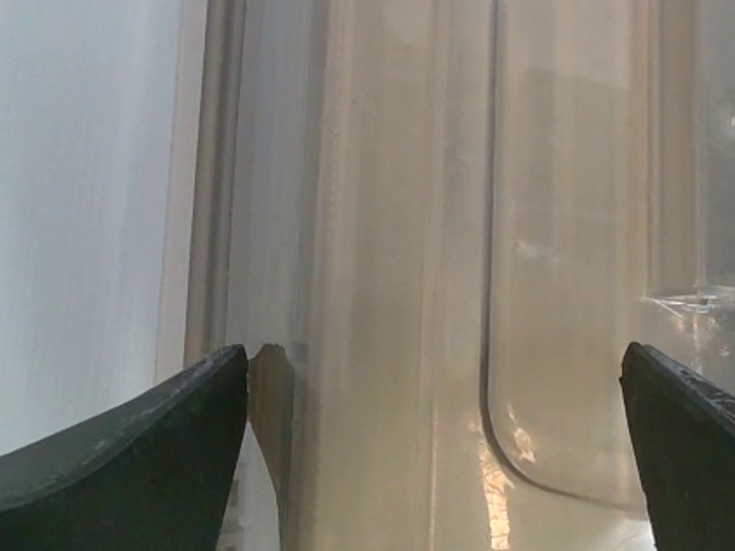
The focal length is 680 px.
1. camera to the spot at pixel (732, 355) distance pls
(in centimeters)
15.5 centimeters
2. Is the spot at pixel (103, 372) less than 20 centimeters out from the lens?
no
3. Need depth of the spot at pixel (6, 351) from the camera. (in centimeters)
28.9 centimeters
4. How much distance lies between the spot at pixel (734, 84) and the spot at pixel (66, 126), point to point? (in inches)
10.3 inches
